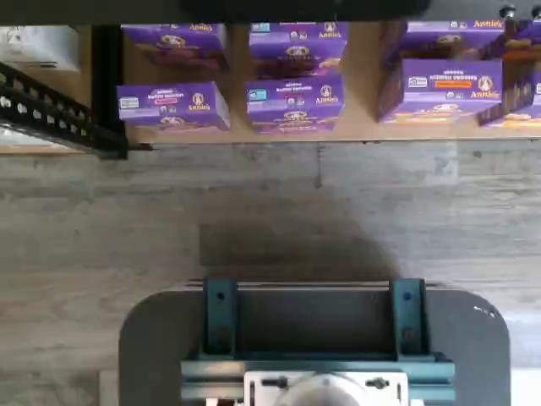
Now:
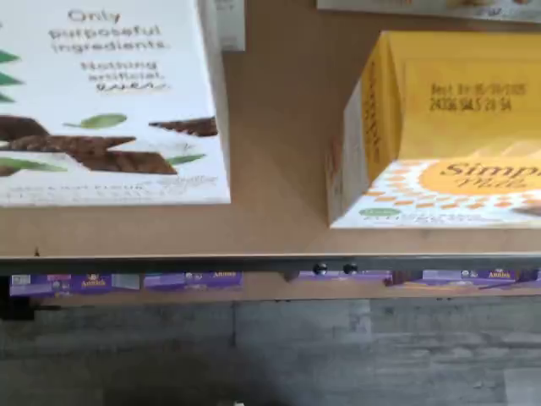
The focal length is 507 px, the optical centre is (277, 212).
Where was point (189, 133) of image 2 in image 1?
out of view
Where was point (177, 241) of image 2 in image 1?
out of view
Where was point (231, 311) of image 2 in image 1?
[316, 154]
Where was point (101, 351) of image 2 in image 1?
[193, 189]
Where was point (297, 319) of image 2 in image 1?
[382, 162]
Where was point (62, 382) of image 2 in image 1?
[160, 217]
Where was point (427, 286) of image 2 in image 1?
[527, 120]
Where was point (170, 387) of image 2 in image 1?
[259, 223]
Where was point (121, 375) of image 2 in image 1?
[213, 211]
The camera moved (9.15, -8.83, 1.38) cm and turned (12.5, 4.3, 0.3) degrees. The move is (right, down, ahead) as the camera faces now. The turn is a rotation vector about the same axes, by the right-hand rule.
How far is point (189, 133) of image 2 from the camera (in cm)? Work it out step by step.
In image 1: out of view, so can't triangulate
Depth by eye ≈ 17.6 cm
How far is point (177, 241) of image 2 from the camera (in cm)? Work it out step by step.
In image 1: out of view, so can't triangulate
Depth by eye ≈ 28.6 cm
